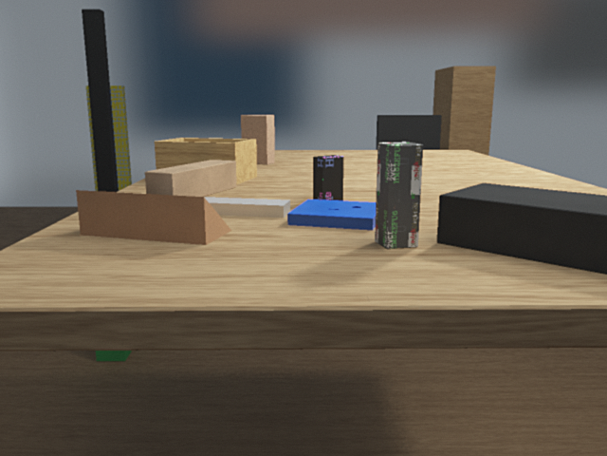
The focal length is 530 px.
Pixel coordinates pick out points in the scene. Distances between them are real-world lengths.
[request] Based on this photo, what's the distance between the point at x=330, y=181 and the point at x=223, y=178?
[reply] 179 millimetres
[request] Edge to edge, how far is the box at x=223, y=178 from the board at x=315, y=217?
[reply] 166 millimetres
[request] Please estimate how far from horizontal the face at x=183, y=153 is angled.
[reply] 90°
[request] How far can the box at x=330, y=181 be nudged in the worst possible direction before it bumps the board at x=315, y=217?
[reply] 37 millimetres
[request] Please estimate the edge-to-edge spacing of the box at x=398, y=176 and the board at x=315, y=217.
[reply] 42 millimetres
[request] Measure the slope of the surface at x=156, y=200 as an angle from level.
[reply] 90°
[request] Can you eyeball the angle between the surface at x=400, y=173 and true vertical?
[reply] 0°
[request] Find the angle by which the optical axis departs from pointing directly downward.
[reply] 77°
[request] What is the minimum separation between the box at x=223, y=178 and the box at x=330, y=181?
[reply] 152 millimetres
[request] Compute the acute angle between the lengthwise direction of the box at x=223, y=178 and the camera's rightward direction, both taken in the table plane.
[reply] 66°
